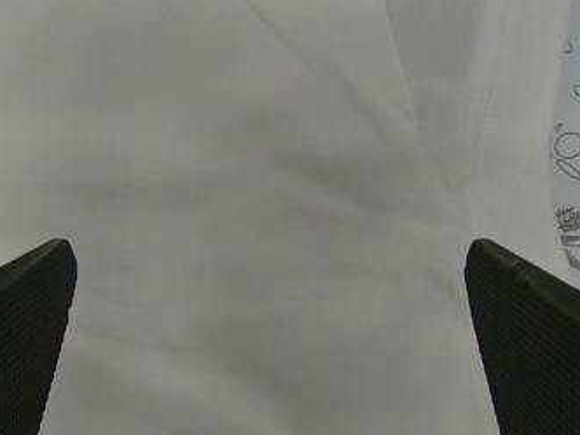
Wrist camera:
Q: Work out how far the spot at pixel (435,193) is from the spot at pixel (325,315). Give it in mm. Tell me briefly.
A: It comes to 49 mm.
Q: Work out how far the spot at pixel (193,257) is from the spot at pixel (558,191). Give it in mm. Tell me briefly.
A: It comes to 109 mm.
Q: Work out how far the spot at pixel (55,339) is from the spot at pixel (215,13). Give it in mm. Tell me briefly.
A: It comes to 97 mm.
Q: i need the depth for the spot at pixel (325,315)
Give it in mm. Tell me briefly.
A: 210 mm.
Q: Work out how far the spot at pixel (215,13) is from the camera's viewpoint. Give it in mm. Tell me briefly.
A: The spot at pixel (215,13) sits about 185 mm away.
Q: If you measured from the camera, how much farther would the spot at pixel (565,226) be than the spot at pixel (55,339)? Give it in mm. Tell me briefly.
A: Estimated 70 mm.
